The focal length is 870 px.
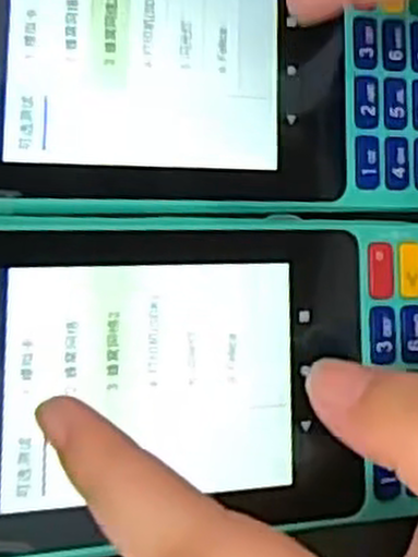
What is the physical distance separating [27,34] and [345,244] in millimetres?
92

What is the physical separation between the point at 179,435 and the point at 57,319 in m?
0.04

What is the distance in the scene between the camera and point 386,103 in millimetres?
221

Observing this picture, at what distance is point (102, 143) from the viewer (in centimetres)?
20.7

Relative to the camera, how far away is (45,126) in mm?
203

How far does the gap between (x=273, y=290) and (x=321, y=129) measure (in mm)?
43

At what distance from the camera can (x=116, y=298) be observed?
20.6 centimetres

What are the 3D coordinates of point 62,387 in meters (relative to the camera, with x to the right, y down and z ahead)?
(-0.032, 0.023, 0.203)

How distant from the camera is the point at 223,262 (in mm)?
211

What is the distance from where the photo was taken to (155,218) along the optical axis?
8.20 inches

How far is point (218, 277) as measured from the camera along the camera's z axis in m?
0.21

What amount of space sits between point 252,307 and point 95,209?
0.145 feet

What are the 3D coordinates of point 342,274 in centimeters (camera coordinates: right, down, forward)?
(3.3, -0.1, 21.8)

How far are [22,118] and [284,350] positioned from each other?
3.26 inches

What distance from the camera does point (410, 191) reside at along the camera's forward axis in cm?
22.4

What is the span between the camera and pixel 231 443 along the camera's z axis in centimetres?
21.3

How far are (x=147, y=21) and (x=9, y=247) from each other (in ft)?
0.21

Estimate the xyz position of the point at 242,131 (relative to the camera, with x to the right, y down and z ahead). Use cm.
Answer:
(0.8, -3.7, 21.5)
